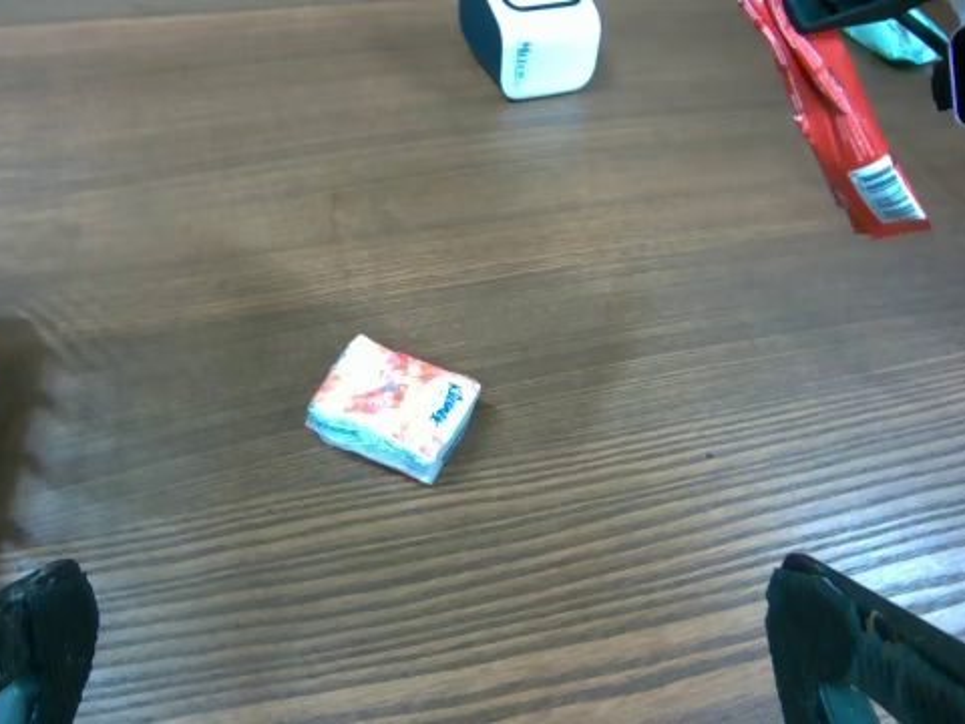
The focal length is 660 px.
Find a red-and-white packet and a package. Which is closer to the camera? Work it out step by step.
Red-and-white packet: pixel (841, 129), depth ≈ 24.1 cm
Package: pixel (389, 411), depth ≈ 31.2 cm
Comparison: 24.1 < 31.2
Closer to the camera: red-and-white packet
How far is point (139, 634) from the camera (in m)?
0.27
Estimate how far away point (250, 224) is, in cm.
42.6
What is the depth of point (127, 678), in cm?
26.1
